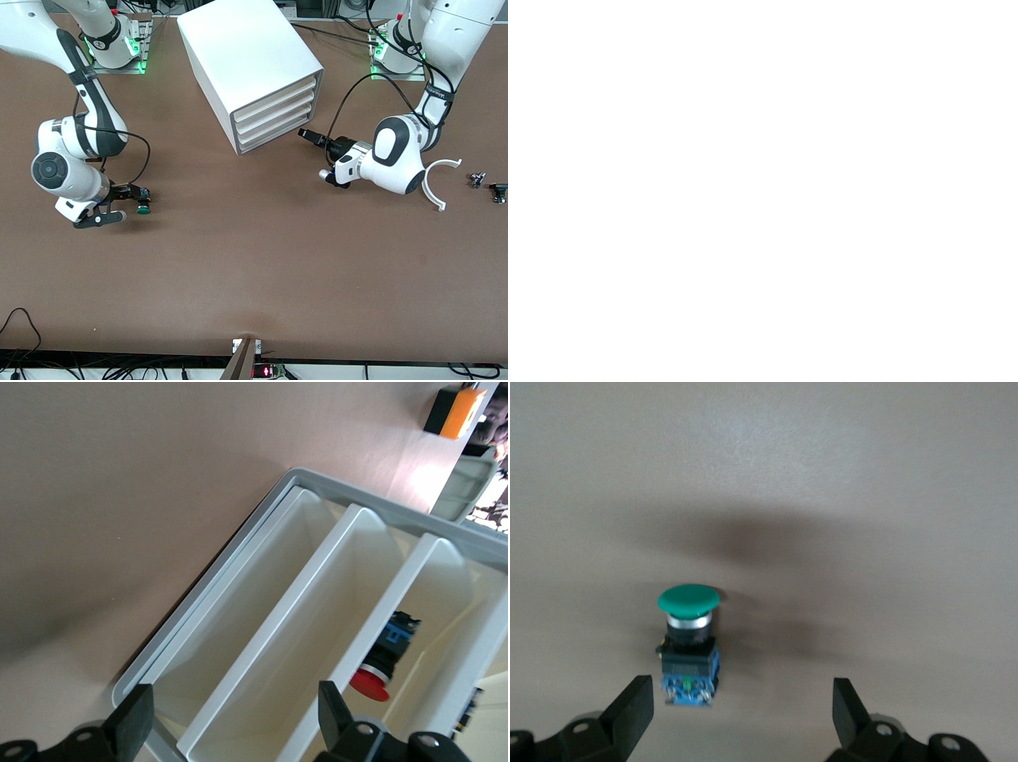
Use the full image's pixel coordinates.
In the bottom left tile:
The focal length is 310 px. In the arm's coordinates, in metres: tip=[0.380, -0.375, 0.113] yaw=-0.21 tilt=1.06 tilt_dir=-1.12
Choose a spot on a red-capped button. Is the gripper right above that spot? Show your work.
Red-capped button: pixel (373, 683)
Going straight down, the gripper lands at: (115, 580)
Gap right in the picture: about 0.094 m
Gap up in the picture: about -0.076 m
Picture right, in the arm's axes = (cos(yaw), sin(yaw)) = (cos(-0.21), sin(-0.21)) = (0.978, -0.208)
Picture up, in the arm's axes = (-sin(yaw), cos(yaw)) = (0.208, 0.978)
Move = gap right * picture right + gap up * picture up = 0.094 * (0.978, -0.208) + (-0.076) * (0.208, 0.978) = (0.076, -0.094) m
Target = tip + move = (0.380, -0.375) + (0.076, -0.094) = (0.456, -0.469) m
Length of the move = sqrt(0.076^2 + (-0.094)^2) = 0.121 m
Lined up (within 0.02 m)? 0.121 >= 0.02, so no
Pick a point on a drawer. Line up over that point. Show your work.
Drawer: pixel (239, 620)
Going straight down, the gripper lands at: (115, 580)
Gap right in the picture: about 0.073 m
Gap up in the picture: about -0.090 m
Picture right, in the arm's axes = (cos(yaw), sin(yaw)) = (cos(-0.21), sin(-0.21)) = (0.978, -0.208)
Picture up, in the arm's axes = (-sin(yaw), cos(yaw)) = (0.208, 0.978)
Move = gap right * picture right + gap up * picture up = 0.073 * (0.978, -0.208) + (-0.090) * (0.208, 0.978) = (0.053, -0.103) m
Target = tip + move = (0.380, -0.375) + (0.053, -0.103) = (0.433, -0.478) m
Length of the move = sqrt(0.053^2 + (-0.103)^2) = 0.116 m
Lined up to begin with (within 0.02 m)? 0.116 >= 0.02, so no
